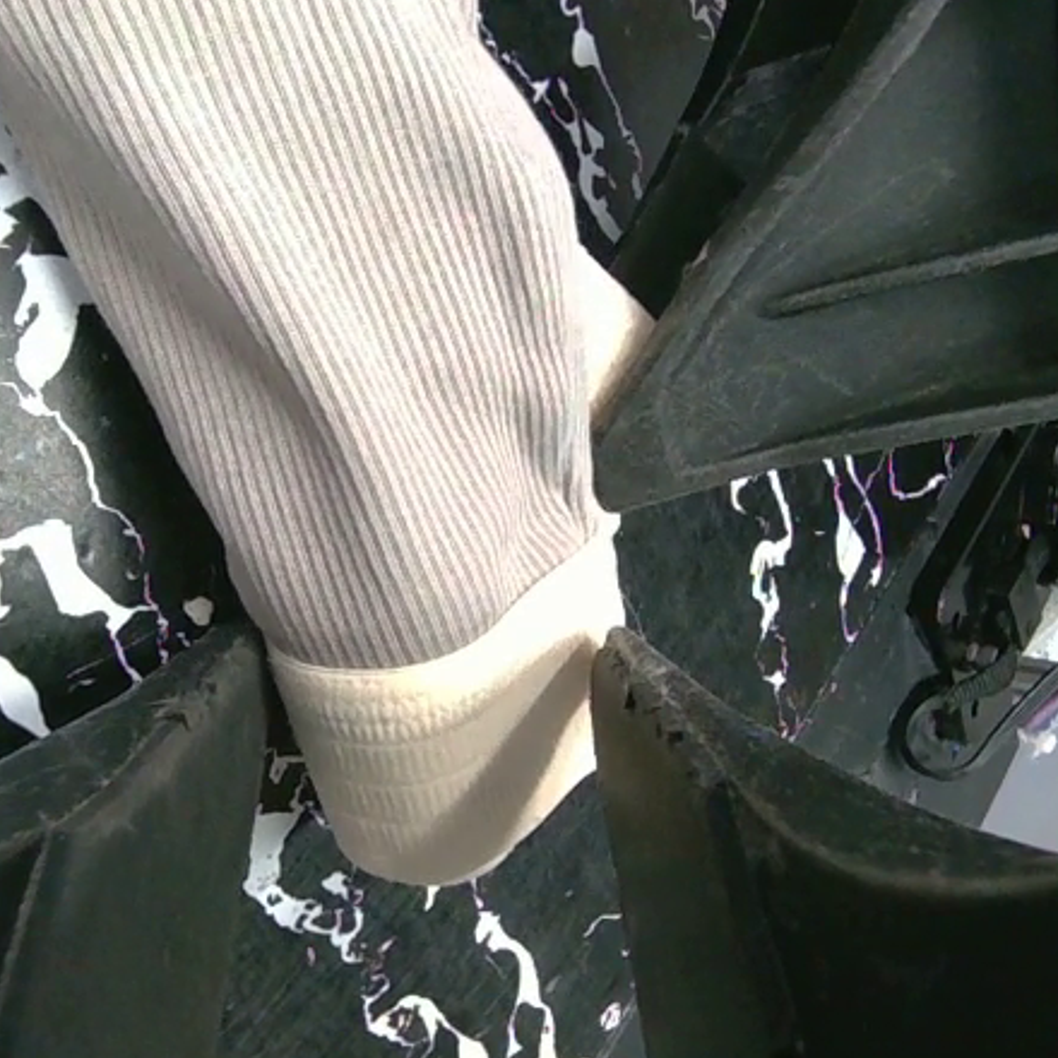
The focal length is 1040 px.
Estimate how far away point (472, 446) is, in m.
0.129
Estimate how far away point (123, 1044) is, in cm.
8.5
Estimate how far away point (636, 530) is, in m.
0.214
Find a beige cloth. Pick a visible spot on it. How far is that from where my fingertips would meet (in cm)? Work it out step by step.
Where the fingertips would meet: pixel (423, 646), depth ≈ 14.9 cm
Beige cloth: pixel (306, 198), depth ≈ 11.4 cm
Ahead = object depth − fingertip depth = 11.4 − 14.9 = -3.5 cm
Right of the fingertips ≈ -1.2 cm
Down from the fingertips ≈ -5.3 cm
Straight-line distance = √(ahead² + right² + down²) = √((-3.5)² + (-1.2)² + (-5.3)²) = 6.5 cm
